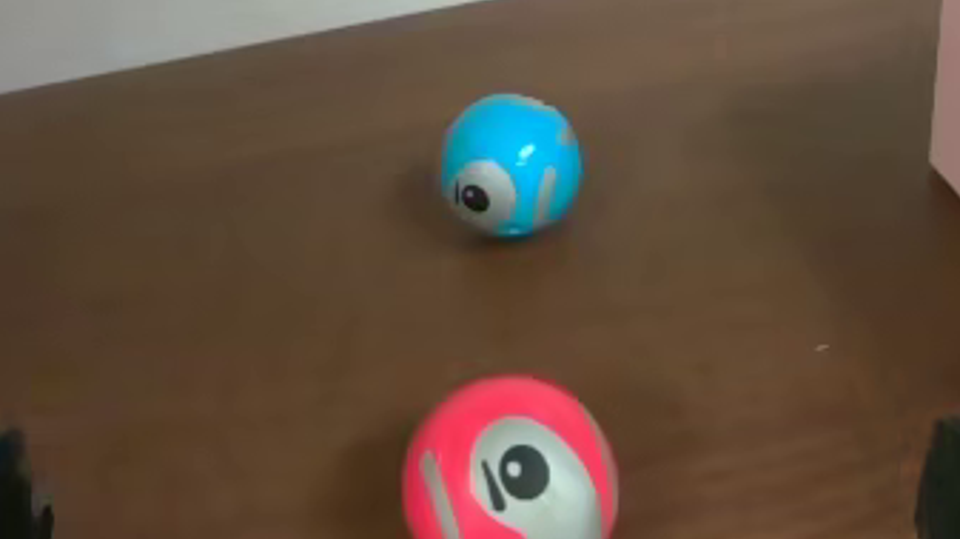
The alignment correction needed for the red-and-grey ball at column 508, row 483 in the gripper's frame is 0.005 m to the right and 0.103 m down.
The separation between the fingertips and the blue ball at column 508, row 144 measures 0.277 m.
Projected onto the approach axis, the distance from the fingertips to the red-and-grey ball at column 508, row 483 comes to 0.096 m.
